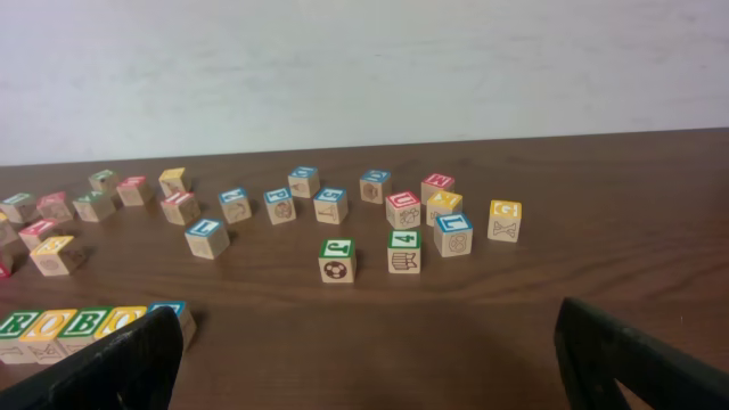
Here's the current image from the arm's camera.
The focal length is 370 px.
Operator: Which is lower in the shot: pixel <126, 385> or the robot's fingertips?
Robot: Pixel <126, 385>
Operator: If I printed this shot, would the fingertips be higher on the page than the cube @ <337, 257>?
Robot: No
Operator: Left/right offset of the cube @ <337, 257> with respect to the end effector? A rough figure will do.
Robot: Left: 22 mm
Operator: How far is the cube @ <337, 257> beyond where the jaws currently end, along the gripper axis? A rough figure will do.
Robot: Around 213 mm
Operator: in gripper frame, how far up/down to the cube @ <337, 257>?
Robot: Down: 113 mm
